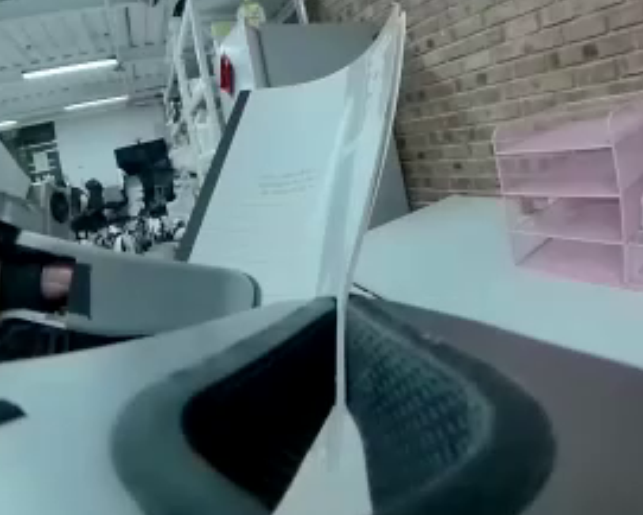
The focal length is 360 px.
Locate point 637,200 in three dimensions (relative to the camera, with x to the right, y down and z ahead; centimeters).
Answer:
(50.8, -5.1, 46.7)

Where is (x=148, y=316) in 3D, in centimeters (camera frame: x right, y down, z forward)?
(-6.4, 2.5, 13.5)

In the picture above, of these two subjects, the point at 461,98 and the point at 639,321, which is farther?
the point at 461,98

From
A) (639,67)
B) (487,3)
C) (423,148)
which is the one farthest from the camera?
(423,148)

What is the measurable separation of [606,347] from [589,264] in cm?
21.2

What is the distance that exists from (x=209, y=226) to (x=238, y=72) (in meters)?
1.129

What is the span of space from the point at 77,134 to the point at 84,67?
1.095 metres

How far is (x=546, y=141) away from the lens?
1.842 ft

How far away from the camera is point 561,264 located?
62.2cm

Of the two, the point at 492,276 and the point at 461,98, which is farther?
the point at 461,98

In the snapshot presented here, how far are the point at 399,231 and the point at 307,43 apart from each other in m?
0.723

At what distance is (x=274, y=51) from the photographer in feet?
3.433

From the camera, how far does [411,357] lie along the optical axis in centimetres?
9.0

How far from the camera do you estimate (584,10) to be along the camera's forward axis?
59.1 centimetres

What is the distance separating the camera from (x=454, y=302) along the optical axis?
0.681m

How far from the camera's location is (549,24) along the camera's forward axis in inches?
27.05

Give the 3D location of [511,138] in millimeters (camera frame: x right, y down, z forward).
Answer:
(361, -204, 598)

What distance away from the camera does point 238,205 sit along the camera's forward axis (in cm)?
18.7

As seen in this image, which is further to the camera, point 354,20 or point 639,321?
point 354,20

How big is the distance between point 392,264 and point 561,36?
0.743 m

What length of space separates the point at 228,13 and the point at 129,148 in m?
3.730

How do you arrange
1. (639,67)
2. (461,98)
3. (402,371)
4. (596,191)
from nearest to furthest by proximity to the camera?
(402,371), (596,191), (639,67), (461,98)

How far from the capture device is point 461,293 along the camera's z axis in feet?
2.288
